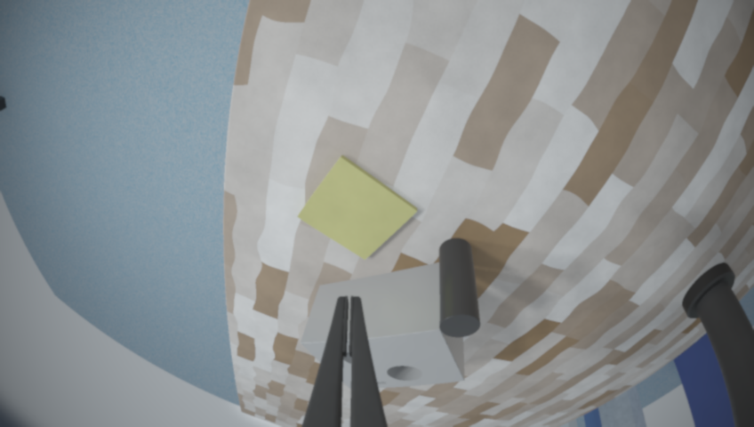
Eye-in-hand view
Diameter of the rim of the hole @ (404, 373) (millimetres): 33
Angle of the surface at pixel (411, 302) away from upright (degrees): 0
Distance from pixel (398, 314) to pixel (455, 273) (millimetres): 57
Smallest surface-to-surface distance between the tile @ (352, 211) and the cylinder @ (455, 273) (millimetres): 38
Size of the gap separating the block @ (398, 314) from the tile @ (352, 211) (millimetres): 25
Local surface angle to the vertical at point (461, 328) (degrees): 90
